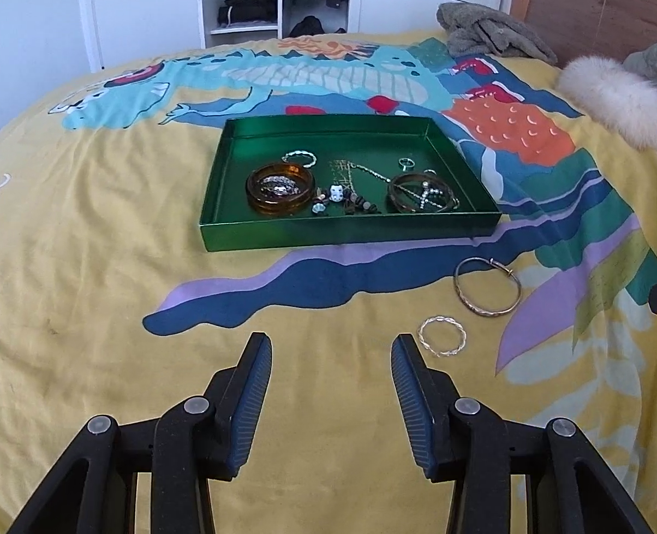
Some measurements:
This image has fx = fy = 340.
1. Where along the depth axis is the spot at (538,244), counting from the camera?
31.8 cm
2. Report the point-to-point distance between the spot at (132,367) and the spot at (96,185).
28.4 cm
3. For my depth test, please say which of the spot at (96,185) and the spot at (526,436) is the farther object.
The spot at (96,185)
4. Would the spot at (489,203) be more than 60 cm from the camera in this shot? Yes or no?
No
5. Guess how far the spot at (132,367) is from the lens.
22.8 cm
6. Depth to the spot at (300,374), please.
23.5 cm
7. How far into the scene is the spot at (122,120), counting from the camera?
49.6 cm
